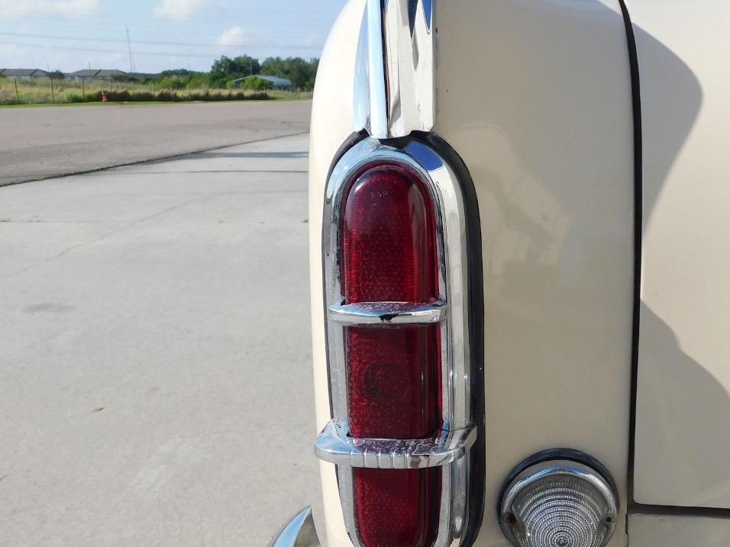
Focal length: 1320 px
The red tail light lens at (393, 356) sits 856 millimetres from the camera.
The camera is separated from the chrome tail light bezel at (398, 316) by 832 millimetres.
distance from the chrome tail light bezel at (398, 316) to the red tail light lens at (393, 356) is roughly 36 millimetres
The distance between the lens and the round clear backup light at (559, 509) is 889 millimetres.
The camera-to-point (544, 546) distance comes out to 892 millimetres.
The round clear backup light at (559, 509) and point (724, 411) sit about 128 millimetres from each other.
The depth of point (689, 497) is 900 millimetres.
